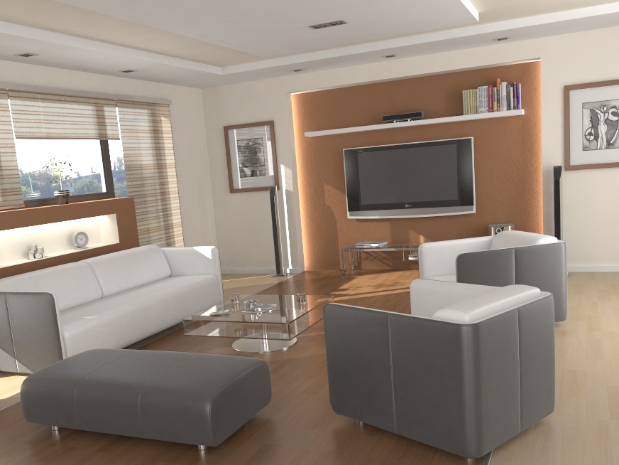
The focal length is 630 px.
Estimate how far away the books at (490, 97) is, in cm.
710.9
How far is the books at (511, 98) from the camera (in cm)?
702.0
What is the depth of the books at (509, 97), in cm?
703.7
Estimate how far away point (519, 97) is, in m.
6.973
